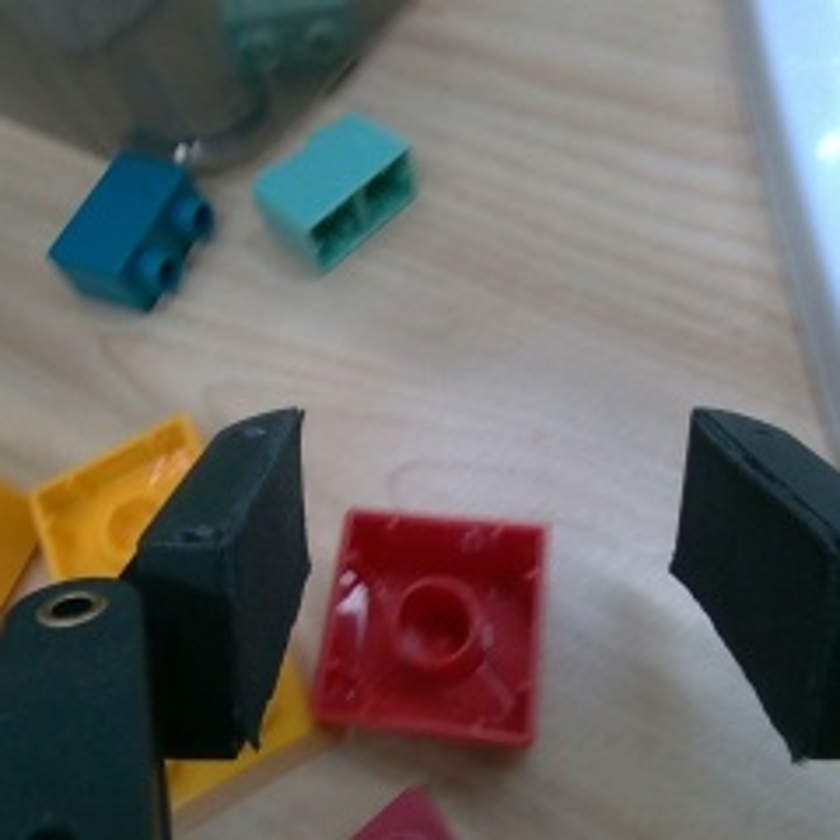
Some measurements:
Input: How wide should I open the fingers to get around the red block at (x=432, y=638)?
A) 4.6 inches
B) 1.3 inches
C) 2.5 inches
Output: B
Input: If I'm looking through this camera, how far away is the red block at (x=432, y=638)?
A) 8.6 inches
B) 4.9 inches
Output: B
